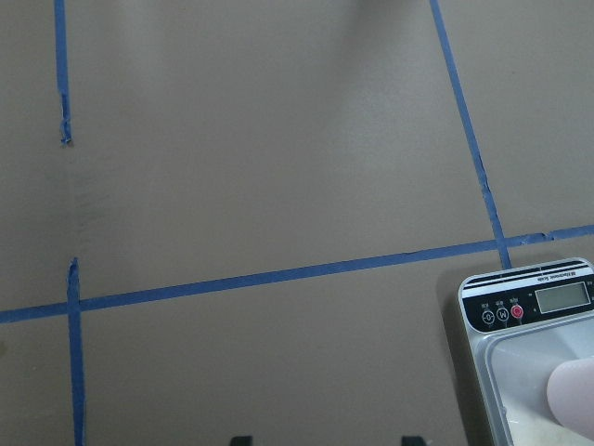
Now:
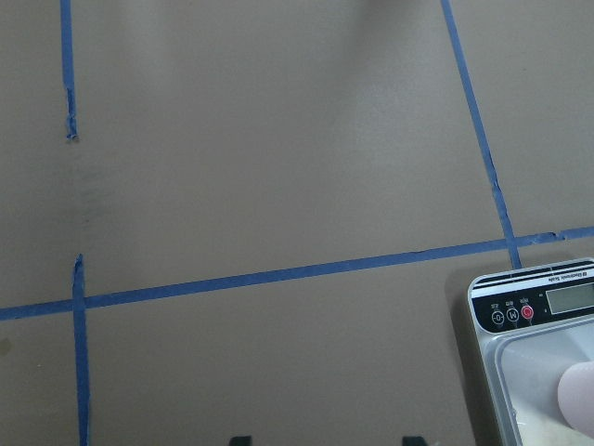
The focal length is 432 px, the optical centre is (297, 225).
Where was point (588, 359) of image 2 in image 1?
[576, 357]
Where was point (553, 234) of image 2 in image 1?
[542, 235]
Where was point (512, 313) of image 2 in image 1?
[502, 313]
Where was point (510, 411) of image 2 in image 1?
[501, 409]
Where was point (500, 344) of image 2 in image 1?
[490, 343]
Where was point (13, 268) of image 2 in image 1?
[8, 272]
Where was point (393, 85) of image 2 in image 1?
[384, 89]
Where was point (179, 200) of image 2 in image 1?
[173, 203]
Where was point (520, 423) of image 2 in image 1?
[510, 421]
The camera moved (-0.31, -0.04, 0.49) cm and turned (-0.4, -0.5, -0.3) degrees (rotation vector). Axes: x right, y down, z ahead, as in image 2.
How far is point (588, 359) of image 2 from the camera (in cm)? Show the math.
Same point in image 1: (576, 357)
Lens distortion: small
Without the rotation = (576, 357) rotated by (0.4, 0.5, 0.3) degrees = (580, 356)
Disparity in x = 580 − 588 = -8 px, too small to triangulate
Depth by eye ≈ 37.3 cm
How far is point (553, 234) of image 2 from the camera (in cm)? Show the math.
Same point in image 1: (542, 235)
Lens distortion: small
Without the rotation = (542, 235) rotated by (0.4, 0.5, 0.3) degrees = (547, 233)
Disparity in x = 547 − 553 = -6 px, too small to triangulate
Depth by eye ≈ 43.3 cm
